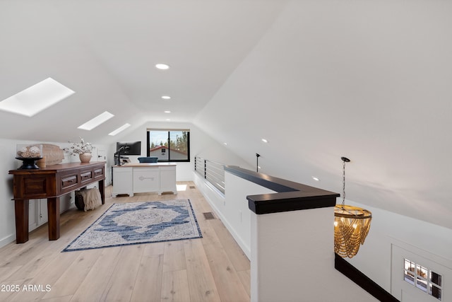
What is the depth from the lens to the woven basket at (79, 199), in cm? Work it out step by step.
Edge pixels: (77, 191), (81, 210)
Real span across the line of sight ≈ 35.6 cm
Apparent span = √((81 − 77)² + (210 − 191)²) = 19 px
Focal length ≈ 220 px
Depth = focal length × real span ÷ apparent span = 220 × 35.6 ÷ 19 = 412.2 cm
